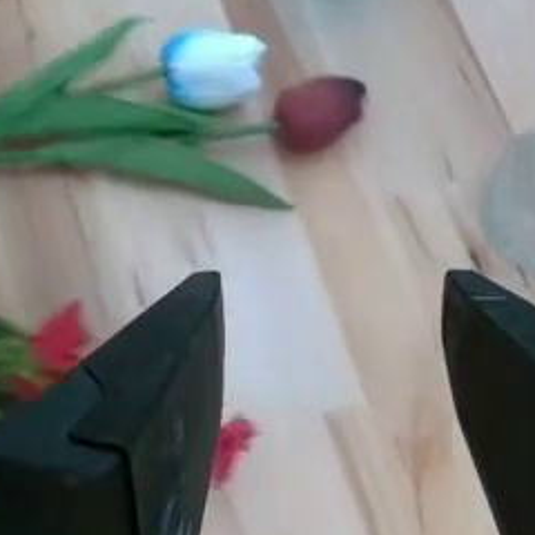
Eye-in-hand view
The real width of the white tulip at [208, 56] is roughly 4.5 centimetres.
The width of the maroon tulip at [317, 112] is 4.1 centimetres.
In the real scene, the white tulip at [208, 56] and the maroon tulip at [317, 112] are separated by 5.7 centimetres, point to point.
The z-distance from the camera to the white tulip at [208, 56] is 32.1 centimetres.
